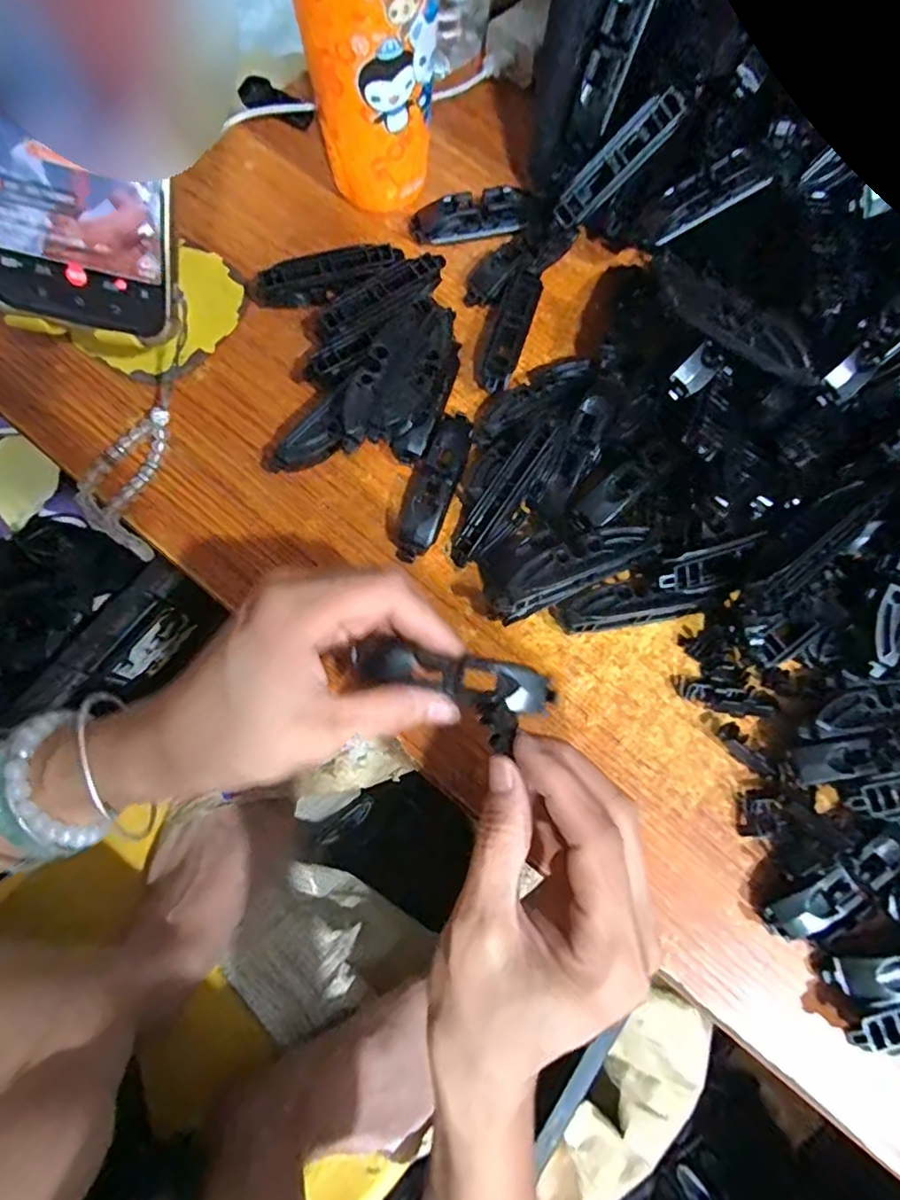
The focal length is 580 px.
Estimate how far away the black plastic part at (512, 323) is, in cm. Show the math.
Edges: (527, 268), (485, 392)
True span ≈ 7.2 cm
Span in pixels = √((527 - 485)² + (392 - 268)²) = 131 px
Distance from the camera = focal length · true span / span in pixels = 580 · 7.2 / 131 = 31.9 cm
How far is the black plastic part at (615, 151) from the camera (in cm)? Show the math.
Edges: (684, 92), (557, 223)
True span ≈ 10.0 cm
Span in pixels = √((684 - 557)² + (223 - 92)²) = 182 px
Distance from the camera = focal length · true span / span in pixels = 580 · 10.0 / 182 = 31.9 cm
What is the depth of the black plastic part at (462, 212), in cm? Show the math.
Edges: (409, 226), (530, 206)
True span ≈ 7.3 cm
Span in pixels = √((530 - 409)² + (226 - 206)²) = 123 px
Distance from the camera = focal length · true span / span in pixels = 580 · 7.3 / 123 = 34.4 cm
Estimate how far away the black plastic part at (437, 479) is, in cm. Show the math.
Edges: (460, 414), (403, 561)
True span ≈ 8.1 cm
Span in pixels = √((460 - 403)² + (561 - 414)²) = 158 px
Distance from the camera = focal length · true span / span in pixels = 580 · 8.1 / 158 = 29.7 cm
